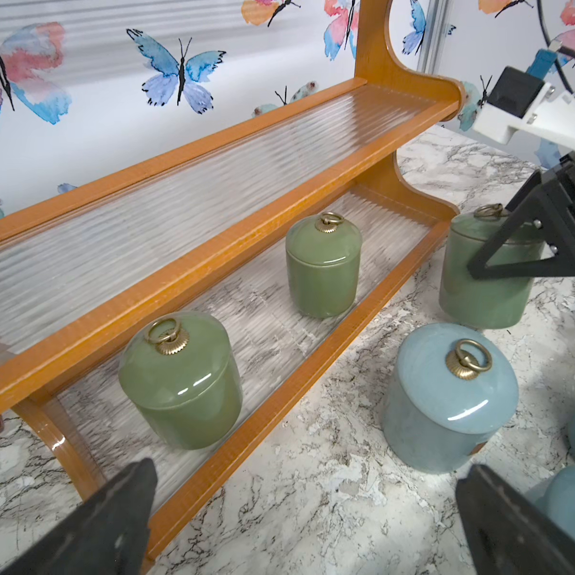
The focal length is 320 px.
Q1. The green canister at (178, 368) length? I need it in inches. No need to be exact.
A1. I'd put the green canister at (178, 368) at 4 inches.

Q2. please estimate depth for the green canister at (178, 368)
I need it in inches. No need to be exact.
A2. About 8 inches.

